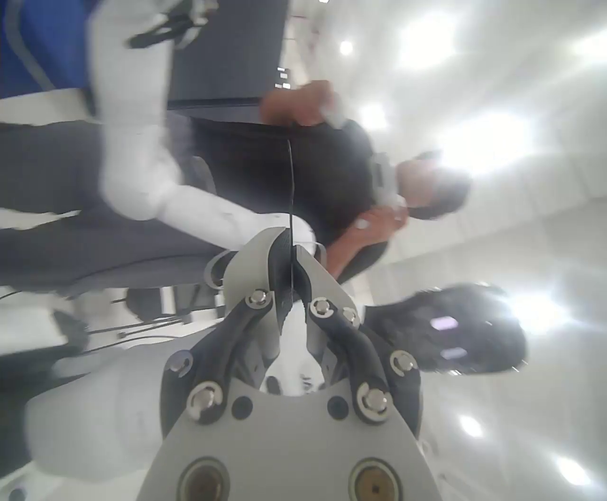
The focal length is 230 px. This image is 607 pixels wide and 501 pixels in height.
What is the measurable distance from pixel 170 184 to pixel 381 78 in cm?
468.0

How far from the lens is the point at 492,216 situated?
3.02 metres

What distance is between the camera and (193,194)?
441mm

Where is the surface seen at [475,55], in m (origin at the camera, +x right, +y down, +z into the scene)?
(2.423, -2.605, 2.748)

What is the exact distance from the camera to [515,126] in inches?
98.71

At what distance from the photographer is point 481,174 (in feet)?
10.03

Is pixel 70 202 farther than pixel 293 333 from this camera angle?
Yes

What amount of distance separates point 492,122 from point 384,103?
1.70 metres

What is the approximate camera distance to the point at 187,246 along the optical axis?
472 millimetres

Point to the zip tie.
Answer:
(292, 183)

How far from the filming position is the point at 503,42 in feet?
7.95

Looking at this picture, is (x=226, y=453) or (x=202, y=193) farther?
(x=202, y=193)

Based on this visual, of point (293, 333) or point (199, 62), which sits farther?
point (199, 62)

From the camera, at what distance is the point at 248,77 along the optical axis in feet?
5.27

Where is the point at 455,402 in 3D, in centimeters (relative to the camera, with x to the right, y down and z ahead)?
(252.4, 238.3, 335.5)

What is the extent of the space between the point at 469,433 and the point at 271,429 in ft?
15.90

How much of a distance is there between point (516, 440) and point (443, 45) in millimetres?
5500

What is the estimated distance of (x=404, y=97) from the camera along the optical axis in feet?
11.54
